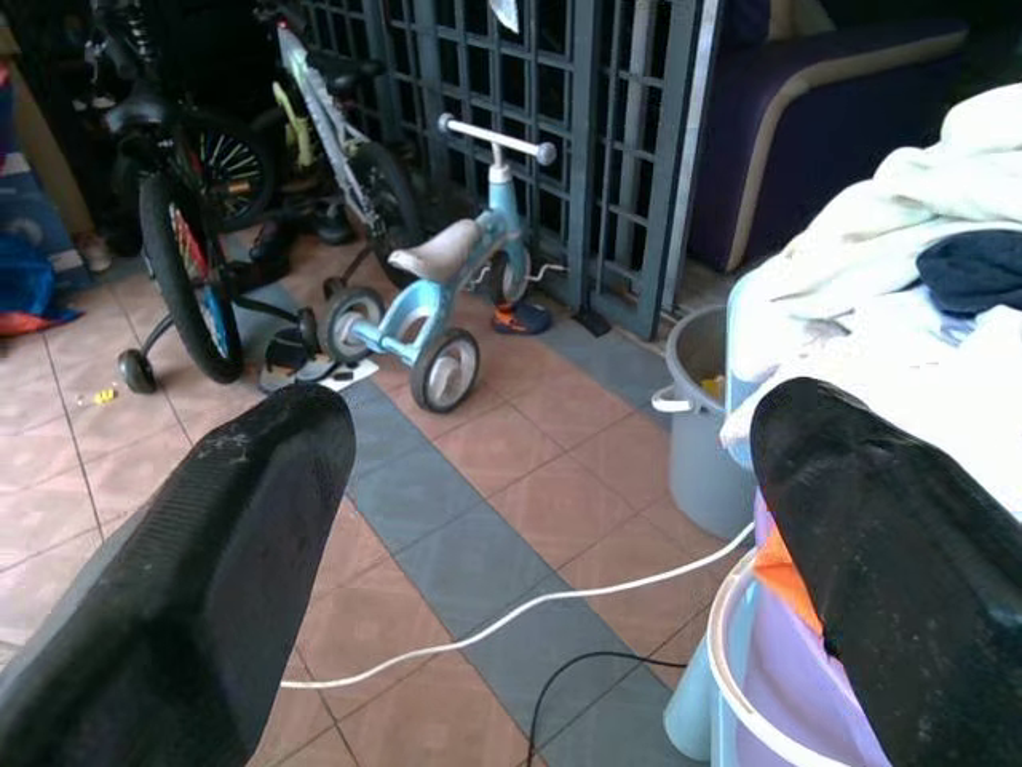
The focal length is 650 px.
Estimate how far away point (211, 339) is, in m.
1.170
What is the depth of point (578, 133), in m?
1.256
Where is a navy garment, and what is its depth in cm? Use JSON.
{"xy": [970, 270], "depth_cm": 27.1}
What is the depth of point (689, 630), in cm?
91.6
